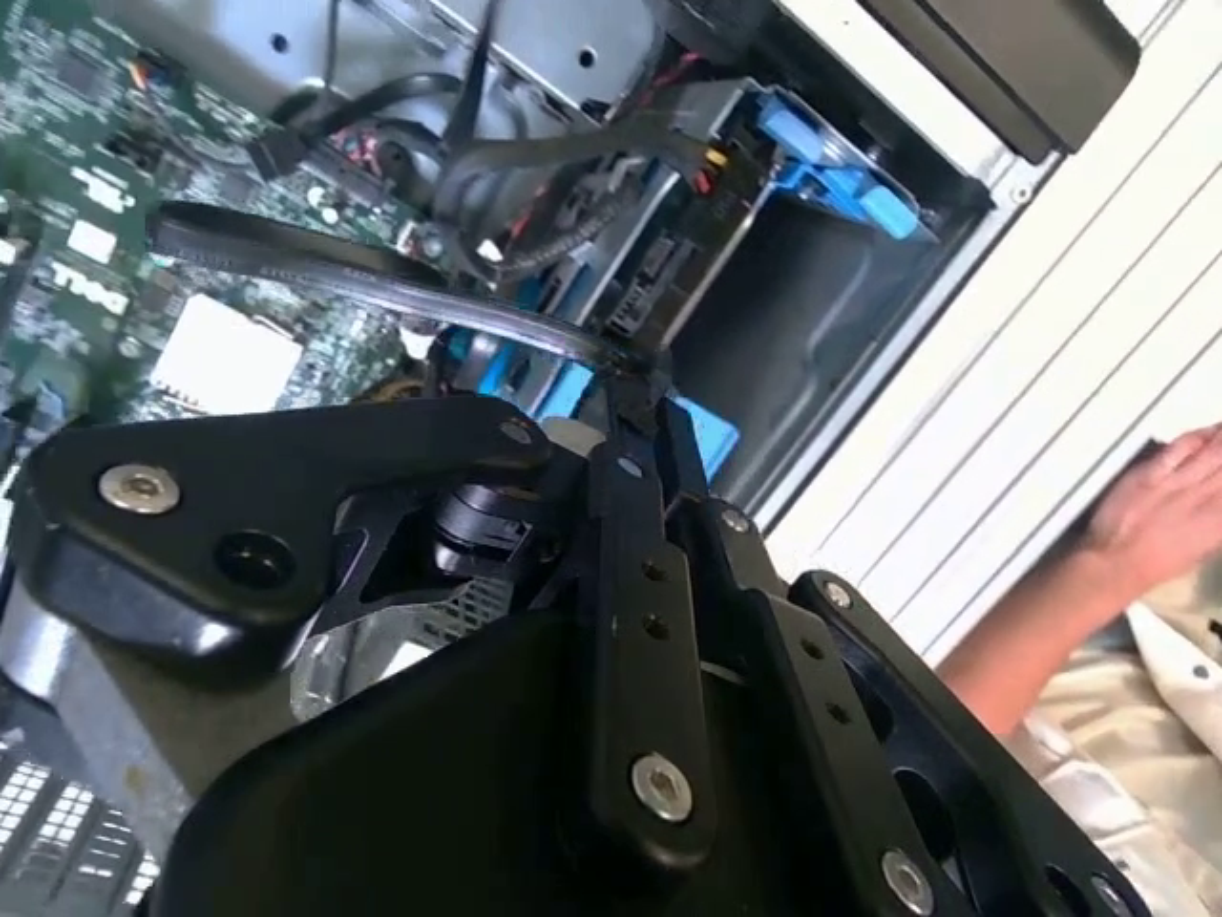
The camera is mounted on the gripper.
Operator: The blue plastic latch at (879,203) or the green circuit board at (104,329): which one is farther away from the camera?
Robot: the green circuit board
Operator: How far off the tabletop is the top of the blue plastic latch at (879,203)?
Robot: 0.157 meters
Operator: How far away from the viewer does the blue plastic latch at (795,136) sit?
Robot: 0.177 meters
